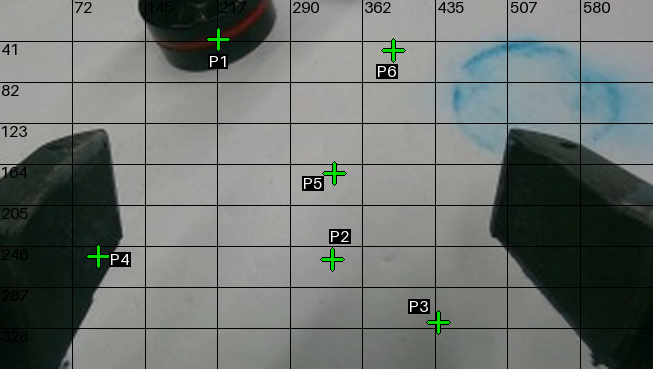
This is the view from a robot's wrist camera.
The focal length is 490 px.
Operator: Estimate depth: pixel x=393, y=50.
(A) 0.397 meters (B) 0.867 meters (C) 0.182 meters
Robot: (C)
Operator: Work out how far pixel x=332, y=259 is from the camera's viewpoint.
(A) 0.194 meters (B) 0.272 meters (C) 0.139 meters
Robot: (C)
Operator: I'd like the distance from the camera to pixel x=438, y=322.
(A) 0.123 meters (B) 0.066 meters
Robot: (A)
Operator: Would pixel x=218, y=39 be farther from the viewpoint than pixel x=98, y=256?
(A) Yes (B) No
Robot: (A)
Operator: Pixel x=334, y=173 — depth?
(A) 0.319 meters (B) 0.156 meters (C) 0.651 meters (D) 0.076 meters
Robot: (B)
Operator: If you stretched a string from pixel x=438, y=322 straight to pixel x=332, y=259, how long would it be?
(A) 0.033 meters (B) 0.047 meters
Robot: (A)
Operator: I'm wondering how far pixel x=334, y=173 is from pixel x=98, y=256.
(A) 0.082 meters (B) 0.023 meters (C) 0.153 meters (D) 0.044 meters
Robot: (A)
